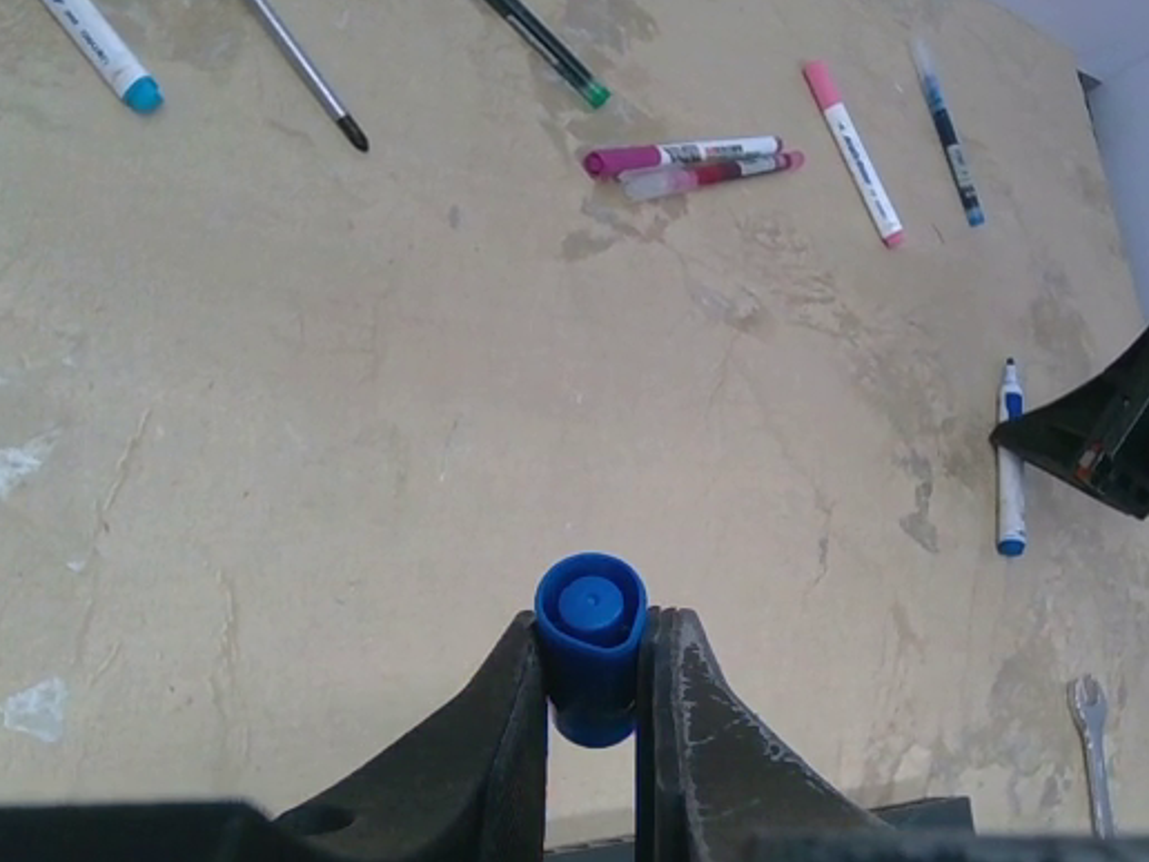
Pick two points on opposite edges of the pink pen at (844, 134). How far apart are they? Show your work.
Physical size ≈ 12.3 cm
Endpoints: (811, 63), (897, 244)
Apparent size = √((897 - 811)² + (244 - 63)²) = 200 px
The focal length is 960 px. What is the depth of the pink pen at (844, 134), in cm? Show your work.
Distance from the camera = focal length · physical size / apparent size = 960 · 12.3 / 200 = 59.0 cm
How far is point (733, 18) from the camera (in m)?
0.556
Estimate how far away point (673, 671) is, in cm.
12.0
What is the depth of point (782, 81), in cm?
56.9
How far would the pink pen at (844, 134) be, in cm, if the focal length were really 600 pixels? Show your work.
Distance from the camera = focal length · physical size / apparent size = 600 · 12.3 / 200 = 36.9 cm
